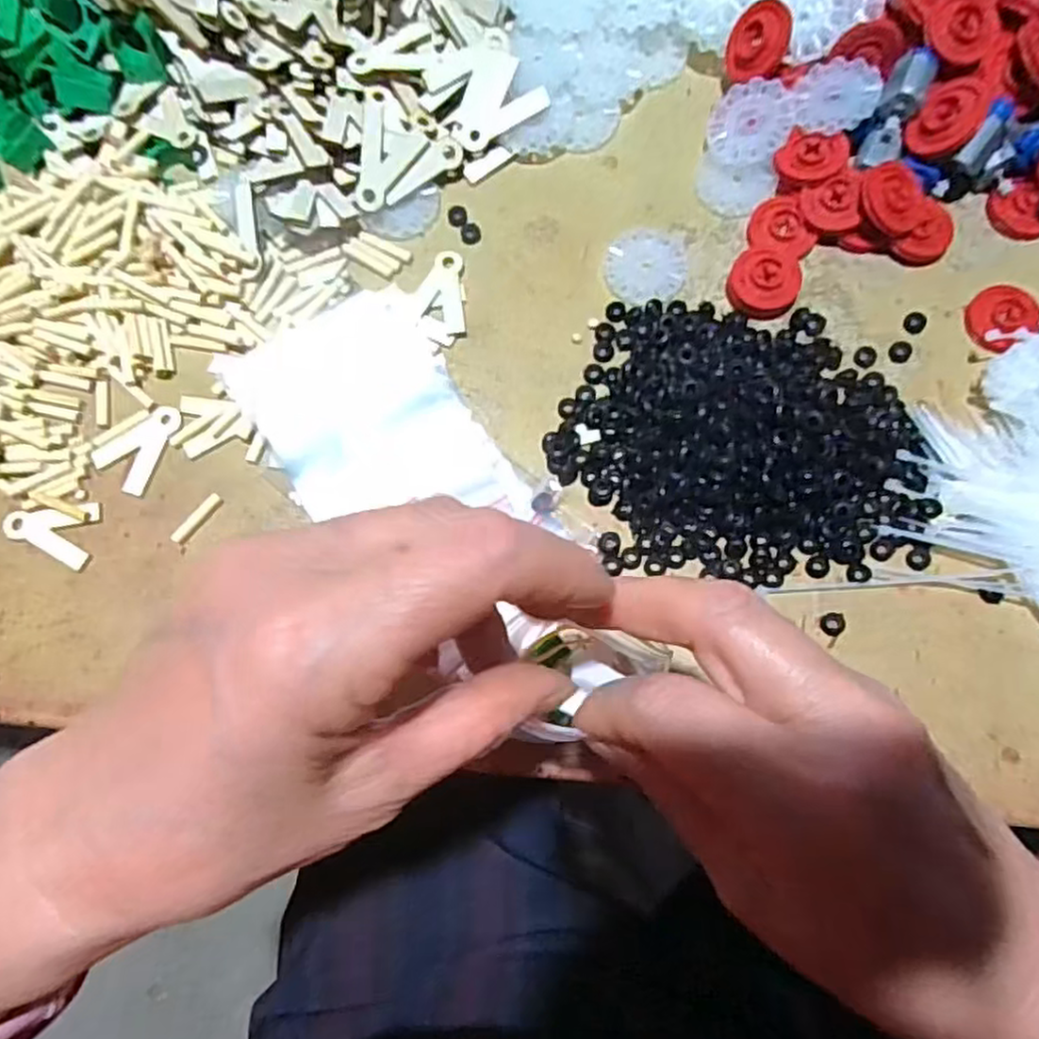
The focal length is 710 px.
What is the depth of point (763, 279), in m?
0.329
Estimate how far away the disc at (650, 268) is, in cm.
34.4
